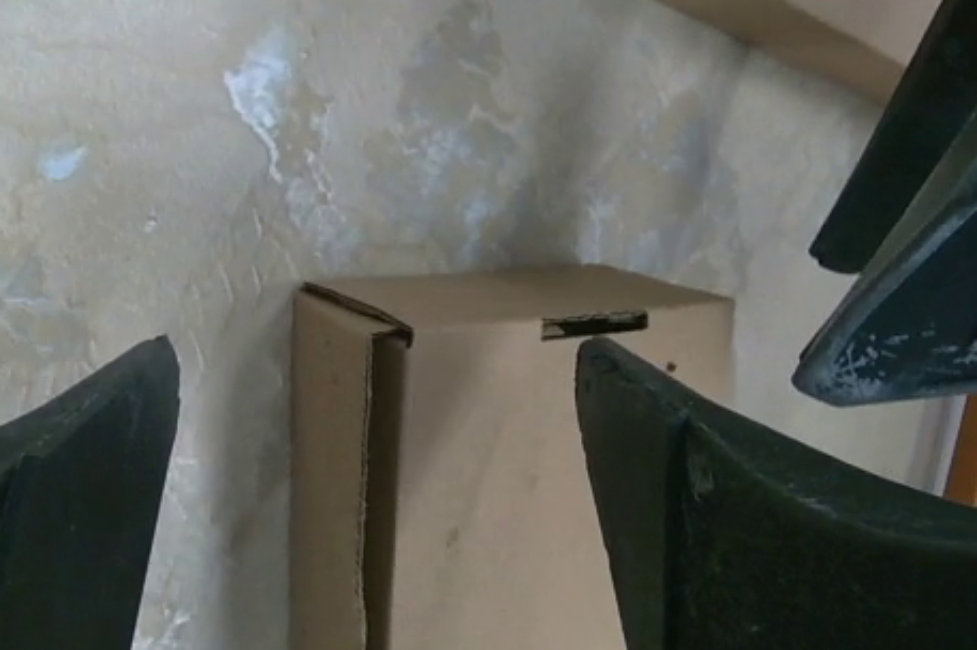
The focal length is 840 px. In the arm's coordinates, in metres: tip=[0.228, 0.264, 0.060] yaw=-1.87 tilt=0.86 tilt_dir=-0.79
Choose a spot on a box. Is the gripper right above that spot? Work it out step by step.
Box: pixel (454, 610)
Where the gripper would land: (259, 305)
Offset right in the picture ≈ 0.020 m
Offset up in the picture ≈ -0.055 m
Picture right, in the arm's axes = (cos(yaw), sin(yaw)) = (cos(-1.87), sin(-1.87)) = (-0.295, -0.956)
Picture up, in the arm's axes = (-sin(yaw), cos(yaw)) = (0.956, -0.295)
Move = offset right · picture right + offset up · picture up = 0.020 · (-0.295, -0.956) + (-0.055) · (0.956, -0.295) = (-0.058, -0.003) m
New position = tip + move = (0.228, 0.264) + (-0.058, -0.003) = (0.170, 0.261) m
Distance to move = √((-0.058)² + (-0.003)²) = 0.058 m
Lined up (within 0.02 m)? 0.058 ≥ 0.02, so no
